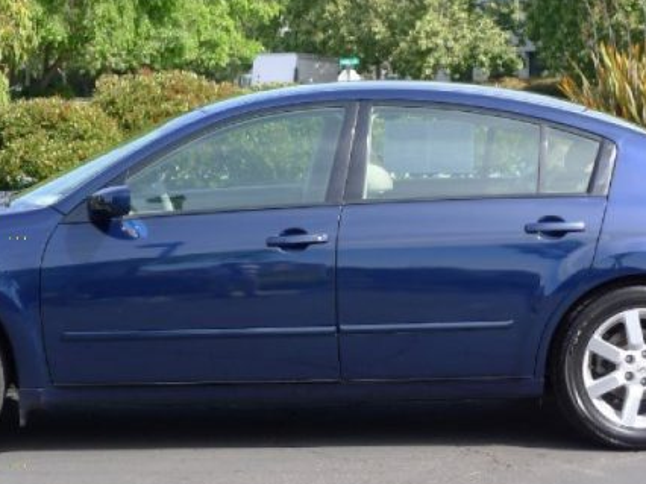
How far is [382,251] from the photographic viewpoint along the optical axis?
578 centimetres

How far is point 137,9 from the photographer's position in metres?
45.8

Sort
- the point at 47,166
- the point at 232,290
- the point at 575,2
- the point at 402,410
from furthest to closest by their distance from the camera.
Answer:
the point at 575,2, the point at 47,166, the point at 402,410, the point at 232,290

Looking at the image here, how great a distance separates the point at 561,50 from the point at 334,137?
4903 cm

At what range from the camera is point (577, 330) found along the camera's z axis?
586cm

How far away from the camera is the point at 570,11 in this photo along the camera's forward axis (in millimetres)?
52349

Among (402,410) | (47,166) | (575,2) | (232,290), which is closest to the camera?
(232,290)

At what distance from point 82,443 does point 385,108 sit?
1.98 m

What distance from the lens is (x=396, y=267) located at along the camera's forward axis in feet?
18.9

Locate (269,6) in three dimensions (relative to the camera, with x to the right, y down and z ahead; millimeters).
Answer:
(-2143, -9351, 55602)

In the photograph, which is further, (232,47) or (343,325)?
(232,47)

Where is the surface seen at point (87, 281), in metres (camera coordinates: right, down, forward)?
(-0.96, 0.16, 5.75)

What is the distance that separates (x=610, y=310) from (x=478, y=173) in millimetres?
787

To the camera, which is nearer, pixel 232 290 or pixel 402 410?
pixel 232 290

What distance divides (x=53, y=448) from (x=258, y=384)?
0.99 metres

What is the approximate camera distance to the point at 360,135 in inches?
235

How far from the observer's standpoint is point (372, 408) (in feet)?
22.5

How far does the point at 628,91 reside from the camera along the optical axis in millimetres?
19897

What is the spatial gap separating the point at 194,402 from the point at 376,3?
55293 millimetres

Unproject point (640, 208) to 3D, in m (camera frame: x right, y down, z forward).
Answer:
(1.34, -0.14, 5.93)

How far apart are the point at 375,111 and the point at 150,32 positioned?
40725mm

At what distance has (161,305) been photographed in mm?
5758

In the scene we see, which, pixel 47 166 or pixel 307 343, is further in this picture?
pixel 47 166
